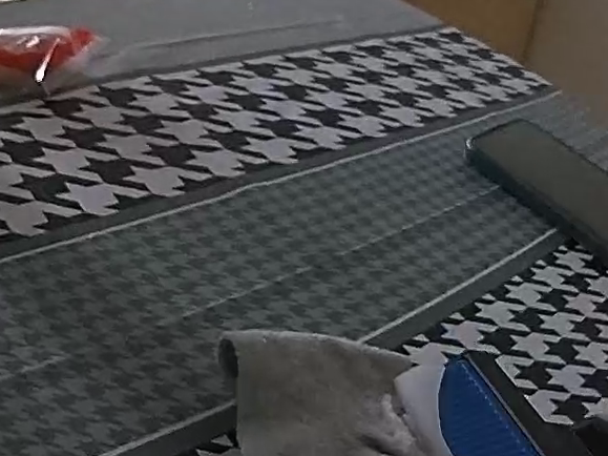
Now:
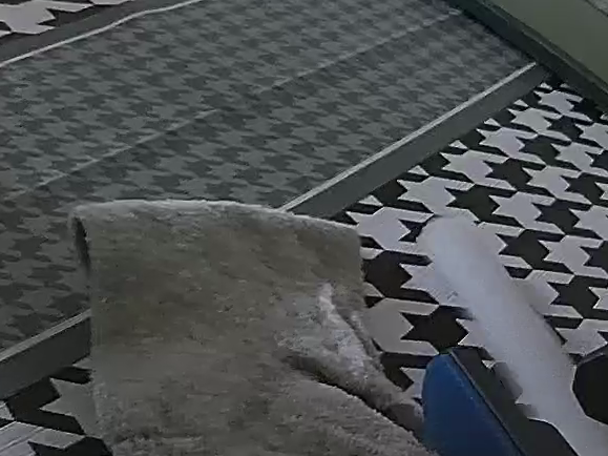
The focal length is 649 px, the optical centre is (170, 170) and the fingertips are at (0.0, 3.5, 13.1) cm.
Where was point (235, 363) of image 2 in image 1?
[327, 437]
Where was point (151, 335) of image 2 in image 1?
[275, 418]
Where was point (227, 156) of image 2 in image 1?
[318, 301]
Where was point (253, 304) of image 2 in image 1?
[339, 403]
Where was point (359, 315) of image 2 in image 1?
[409, 415]
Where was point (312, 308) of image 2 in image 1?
[377, 408]
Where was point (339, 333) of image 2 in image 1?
[395, 425]
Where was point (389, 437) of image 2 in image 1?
out of view
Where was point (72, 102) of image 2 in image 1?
[203, 255]
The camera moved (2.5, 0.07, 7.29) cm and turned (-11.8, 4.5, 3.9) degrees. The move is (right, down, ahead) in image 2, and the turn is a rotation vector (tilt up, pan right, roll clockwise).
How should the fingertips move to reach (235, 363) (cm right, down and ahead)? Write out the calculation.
Match in image 1: (327, 437)
Lens distortion: too large to triangulate
Depth ≈ 12.5 cm
Right of the camera = (x − centre x) × depth / focal length = (235 − 170) × 12.5 / 649 = 1.3 cm
Down from the camera = (y − centre y) × depth / focal length = (363 − 170) × 12.5 / 649 = 3.7 cm
From the fingertips = (right, down, depth) − fingertips = (1.3, 3.7, 12.5) − (0.0, 3.5, 13.1) = (1.3, 0.2, -0.6) cm
Between the fingers? yes
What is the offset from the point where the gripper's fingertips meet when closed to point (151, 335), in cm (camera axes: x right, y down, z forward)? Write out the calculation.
Match in image 1: (275, 418)
Lens distortion: too large to triangulate
Depth ≈ 12.8 cm
Right of the camera = (x − centre x) × depth / focal length = (151 − 170) × 12.8 / 649 = -0.4 cm
Down from the camera = (y − centre y) × depth / focal length = (335 − 170) × 12.8 / 649 = 3.3 cm
From the fingertips = (right, down, depth) − fingertips = (-0.4, 3.3, 12.8) − (0.0, 3.5, 13.1) = (-0.4, -0.2, -0.3) cm
Between the fingers? yes
